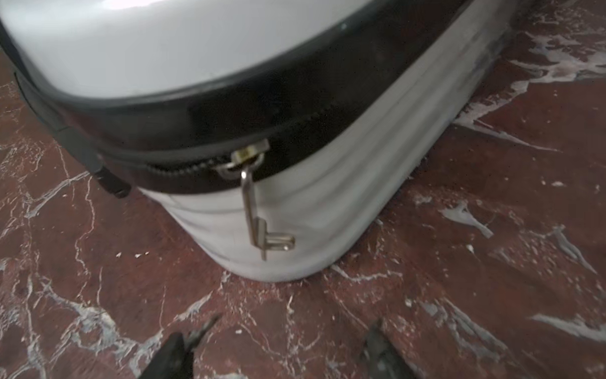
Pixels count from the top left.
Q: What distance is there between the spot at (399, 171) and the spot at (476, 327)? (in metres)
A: Roughly 0.076 m.
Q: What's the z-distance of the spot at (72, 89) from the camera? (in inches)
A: About 3.0 in.
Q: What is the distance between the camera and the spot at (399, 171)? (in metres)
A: Around 0.188 m.
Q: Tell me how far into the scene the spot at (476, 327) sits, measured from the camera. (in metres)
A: About 0.166 m.
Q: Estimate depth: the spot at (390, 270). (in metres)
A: That's 0.186 m.
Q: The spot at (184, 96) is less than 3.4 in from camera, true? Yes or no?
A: Yes.
